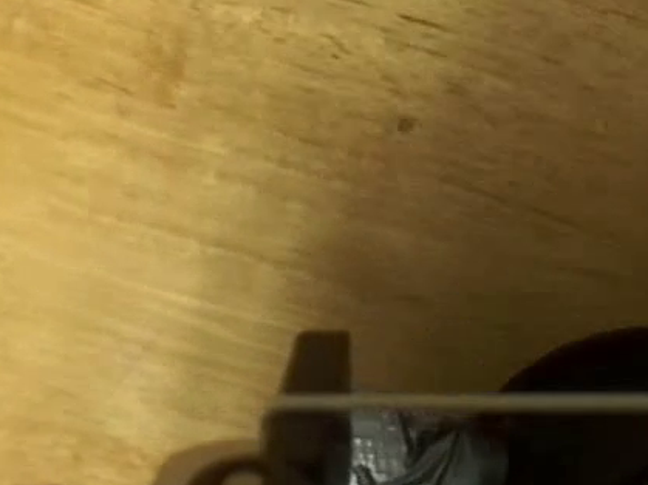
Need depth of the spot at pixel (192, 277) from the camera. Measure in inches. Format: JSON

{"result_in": 10.6}

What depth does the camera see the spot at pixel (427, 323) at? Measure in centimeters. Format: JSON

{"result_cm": 26.6}

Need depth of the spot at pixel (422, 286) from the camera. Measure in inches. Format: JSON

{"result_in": 10.4}

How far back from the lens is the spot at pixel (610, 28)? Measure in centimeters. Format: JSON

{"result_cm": 26.0}

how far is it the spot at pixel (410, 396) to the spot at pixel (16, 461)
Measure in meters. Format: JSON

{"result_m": 0.092}

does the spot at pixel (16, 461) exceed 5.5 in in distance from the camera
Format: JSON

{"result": true}

